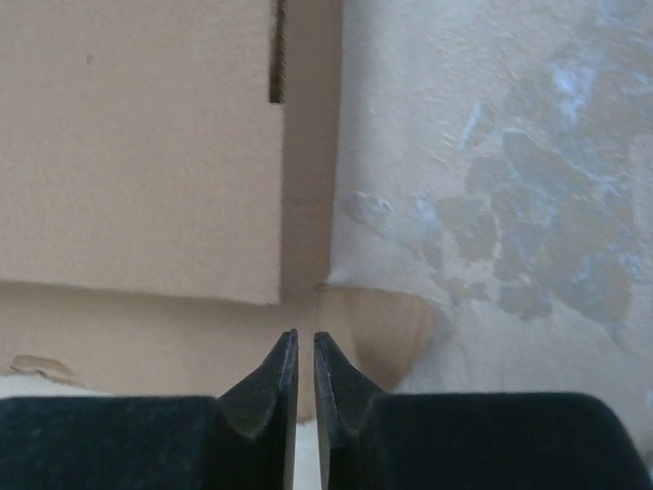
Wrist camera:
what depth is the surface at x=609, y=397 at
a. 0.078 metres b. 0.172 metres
b
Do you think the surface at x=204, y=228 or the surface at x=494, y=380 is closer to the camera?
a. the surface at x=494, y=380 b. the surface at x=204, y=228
b
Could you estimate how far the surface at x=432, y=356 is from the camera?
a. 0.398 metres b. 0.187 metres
b
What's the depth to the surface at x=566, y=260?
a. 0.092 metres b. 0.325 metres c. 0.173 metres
c
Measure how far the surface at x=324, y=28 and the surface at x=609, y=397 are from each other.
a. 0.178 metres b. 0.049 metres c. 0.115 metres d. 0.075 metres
a
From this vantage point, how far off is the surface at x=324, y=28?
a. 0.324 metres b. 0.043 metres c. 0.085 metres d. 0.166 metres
d
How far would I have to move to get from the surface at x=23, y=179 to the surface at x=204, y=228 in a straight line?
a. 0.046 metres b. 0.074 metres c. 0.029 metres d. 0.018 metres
b
